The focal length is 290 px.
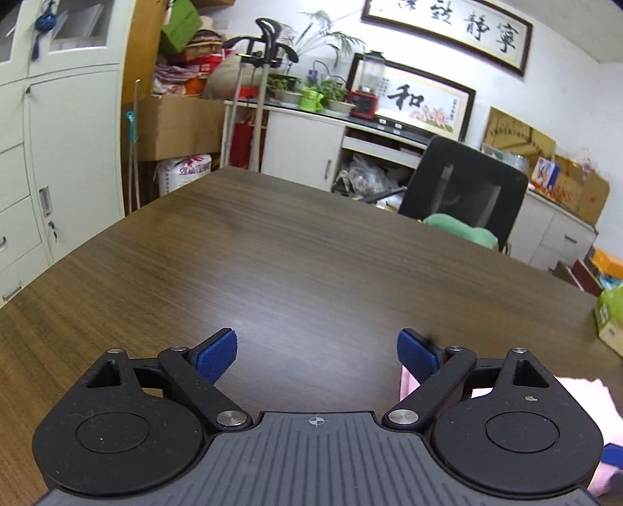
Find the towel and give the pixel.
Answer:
(584,393)

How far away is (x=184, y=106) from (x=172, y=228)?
47.82 inches

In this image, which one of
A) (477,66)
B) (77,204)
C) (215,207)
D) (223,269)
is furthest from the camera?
(477,66)

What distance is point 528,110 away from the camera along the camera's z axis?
1412mm

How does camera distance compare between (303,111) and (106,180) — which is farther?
(303,111)

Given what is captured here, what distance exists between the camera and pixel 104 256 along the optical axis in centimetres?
26.9

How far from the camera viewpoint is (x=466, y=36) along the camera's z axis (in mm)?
1292

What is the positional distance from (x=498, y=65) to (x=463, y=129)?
1.944 ft

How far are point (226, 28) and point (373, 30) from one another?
1.100 meters

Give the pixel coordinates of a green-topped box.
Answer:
[609,315]

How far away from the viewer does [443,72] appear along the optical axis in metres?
1.493

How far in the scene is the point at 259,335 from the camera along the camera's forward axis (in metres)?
0.239

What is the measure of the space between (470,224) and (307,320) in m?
0.969

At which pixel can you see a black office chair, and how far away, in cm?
(463, 195), 99.8 cm

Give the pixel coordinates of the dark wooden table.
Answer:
[273,273]

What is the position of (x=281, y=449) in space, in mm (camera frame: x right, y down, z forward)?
(-7, 37, 49)

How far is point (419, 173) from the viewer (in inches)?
41.93

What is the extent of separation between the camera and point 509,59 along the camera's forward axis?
1.270 meters

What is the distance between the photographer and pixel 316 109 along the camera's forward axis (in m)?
1.390

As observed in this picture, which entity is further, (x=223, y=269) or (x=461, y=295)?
(x=461, y=295)

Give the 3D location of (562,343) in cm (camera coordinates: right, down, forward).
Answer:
(36.3, 11.7, 30.6)
